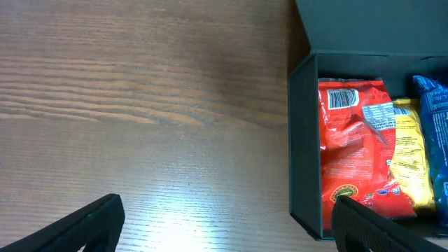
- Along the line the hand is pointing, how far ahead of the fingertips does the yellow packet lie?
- ~136 millimetres
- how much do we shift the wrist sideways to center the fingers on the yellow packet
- Right: 206 millimetres
